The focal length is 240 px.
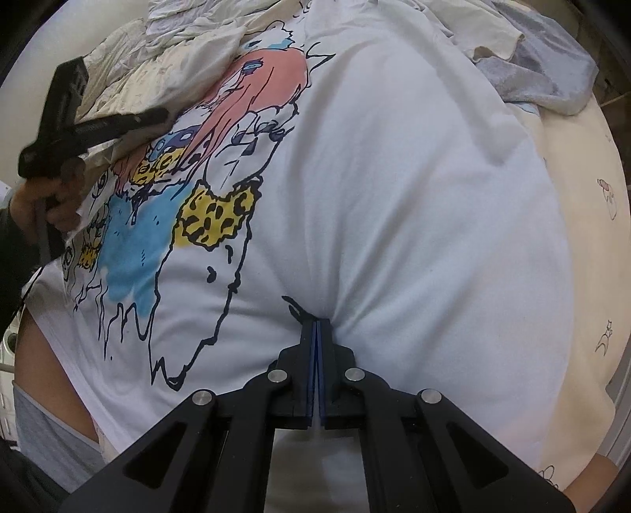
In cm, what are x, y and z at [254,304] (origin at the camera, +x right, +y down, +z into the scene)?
(-3.9, 2.6, 15.1)

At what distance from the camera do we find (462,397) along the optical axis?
9.5 centimetres

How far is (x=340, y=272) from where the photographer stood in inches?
5.60

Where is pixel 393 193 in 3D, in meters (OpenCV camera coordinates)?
(0.048, -0.044, 0.141)

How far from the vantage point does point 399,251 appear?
0.429 feet

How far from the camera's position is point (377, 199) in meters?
0.145

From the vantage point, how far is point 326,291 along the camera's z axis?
14.0 cm

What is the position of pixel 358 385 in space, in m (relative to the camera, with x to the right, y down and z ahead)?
(0.014, 0.039, 0.071)

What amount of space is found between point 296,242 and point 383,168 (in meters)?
0.076

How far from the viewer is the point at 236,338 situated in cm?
14.6

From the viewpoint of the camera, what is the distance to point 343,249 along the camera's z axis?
0.146 m

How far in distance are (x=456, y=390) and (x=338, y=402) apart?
7.4cm

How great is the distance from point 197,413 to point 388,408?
0.190 ft

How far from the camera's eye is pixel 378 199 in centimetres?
14.5

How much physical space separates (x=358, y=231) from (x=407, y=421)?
108 mm

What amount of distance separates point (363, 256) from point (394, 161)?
6.9 centimetres

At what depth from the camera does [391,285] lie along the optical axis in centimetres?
12.6
